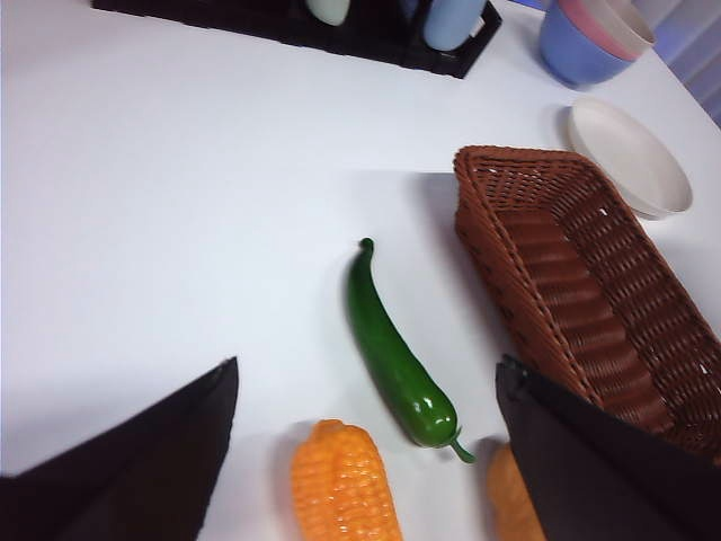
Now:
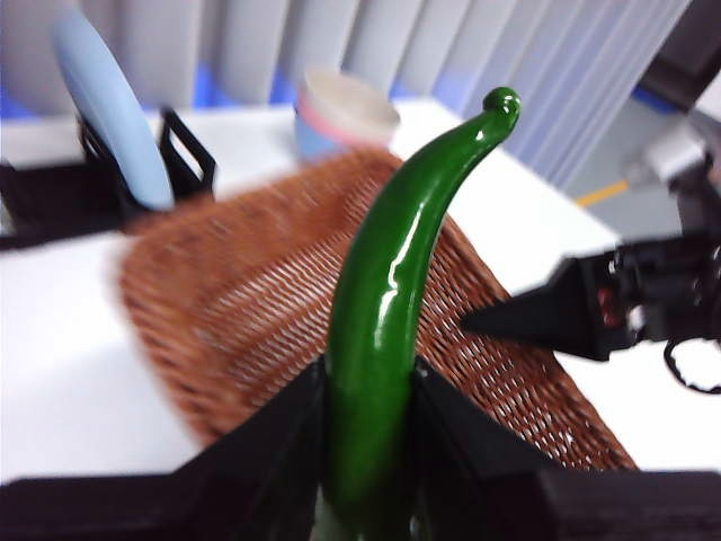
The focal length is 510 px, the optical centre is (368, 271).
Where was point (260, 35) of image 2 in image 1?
out of view
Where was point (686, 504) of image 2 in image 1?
on the gripper
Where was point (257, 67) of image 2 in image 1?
out of view
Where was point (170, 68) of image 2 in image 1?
out of view
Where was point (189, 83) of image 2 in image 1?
out of view
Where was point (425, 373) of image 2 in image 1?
on the gripper
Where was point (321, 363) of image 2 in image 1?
on the gripper
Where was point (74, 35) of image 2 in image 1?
out of view
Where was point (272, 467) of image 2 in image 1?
on the gripper
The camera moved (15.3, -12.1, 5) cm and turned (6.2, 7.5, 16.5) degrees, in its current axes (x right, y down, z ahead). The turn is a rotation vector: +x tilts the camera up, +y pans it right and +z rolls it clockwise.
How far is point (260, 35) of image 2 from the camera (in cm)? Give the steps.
Match in image 1: out of view, so can't triangulate
Estimated depth ≈ 70.5 cm
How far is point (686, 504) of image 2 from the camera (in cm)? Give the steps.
Match in image 1: it moves with the camera, so can't triangulate
Estimated depth ≈ 5.3 cm
